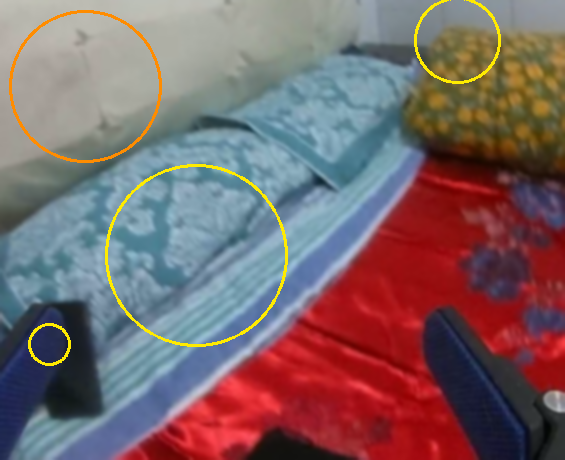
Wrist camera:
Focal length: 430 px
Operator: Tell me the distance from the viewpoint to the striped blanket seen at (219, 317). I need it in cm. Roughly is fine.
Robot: 64 cm.
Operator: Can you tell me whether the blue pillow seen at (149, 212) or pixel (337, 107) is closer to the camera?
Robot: The blue pillow seen at (149, 212).
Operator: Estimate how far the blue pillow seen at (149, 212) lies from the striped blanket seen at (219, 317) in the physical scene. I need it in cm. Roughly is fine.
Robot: 21 cm.
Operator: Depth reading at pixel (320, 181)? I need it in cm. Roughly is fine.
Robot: 93 cm.
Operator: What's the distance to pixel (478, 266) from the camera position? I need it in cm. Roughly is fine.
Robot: 67 cm.
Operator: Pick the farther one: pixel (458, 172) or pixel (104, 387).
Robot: Pixel (458, 172).
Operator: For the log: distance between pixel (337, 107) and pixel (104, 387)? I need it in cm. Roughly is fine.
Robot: 83 cm.
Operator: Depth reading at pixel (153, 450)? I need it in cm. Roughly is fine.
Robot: 44 cm.
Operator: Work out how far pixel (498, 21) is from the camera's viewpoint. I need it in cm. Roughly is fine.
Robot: 183 cm.
